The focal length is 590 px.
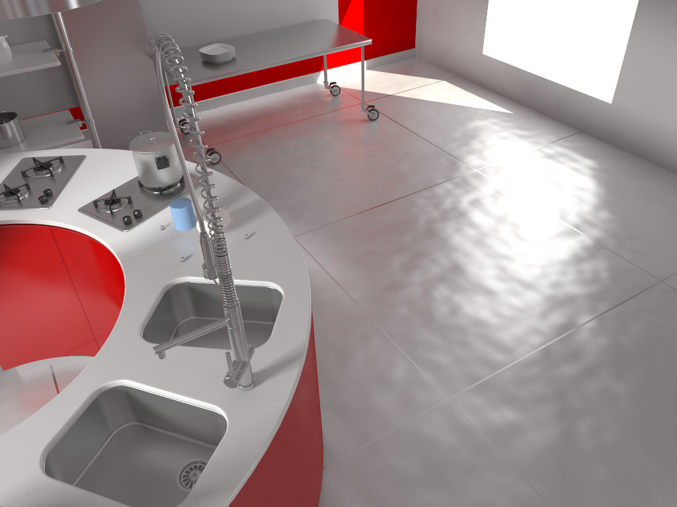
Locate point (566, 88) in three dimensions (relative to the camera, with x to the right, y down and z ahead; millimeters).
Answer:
(1822, -1321, 4678)

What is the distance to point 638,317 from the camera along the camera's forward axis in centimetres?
301

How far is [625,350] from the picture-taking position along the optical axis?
283 centimetres

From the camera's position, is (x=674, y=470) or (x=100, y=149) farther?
(x=100, y=149)

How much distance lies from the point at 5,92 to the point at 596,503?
4363mm

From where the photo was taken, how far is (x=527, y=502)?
2.24 meters

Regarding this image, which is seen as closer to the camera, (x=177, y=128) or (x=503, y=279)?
(x=503, y=279)

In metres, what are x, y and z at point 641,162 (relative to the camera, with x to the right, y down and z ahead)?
(2.21, -0.66, 4.27)

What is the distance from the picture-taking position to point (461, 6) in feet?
17.6

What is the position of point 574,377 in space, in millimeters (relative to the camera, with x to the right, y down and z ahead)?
(1090, 573, 2712)

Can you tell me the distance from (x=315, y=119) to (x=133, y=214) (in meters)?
3.00

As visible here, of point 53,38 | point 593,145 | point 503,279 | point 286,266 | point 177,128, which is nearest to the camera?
point 286,266

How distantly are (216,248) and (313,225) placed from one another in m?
2.45

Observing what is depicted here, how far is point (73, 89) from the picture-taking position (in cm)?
435

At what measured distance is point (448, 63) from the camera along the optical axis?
19.0 ft

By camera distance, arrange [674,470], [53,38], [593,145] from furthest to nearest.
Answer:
[593,145] > [53,38] > [674,470]

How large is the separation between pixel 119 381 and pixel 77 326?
118cm

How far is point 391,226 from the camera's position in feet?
12.2

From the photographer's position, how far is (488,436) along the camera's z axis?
248 centimetres

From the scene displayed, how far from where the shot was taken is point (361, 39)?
4.58 metres

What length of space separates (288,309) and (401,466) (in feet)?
3.15

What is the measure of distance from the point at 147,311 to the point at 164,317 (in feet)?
0.39
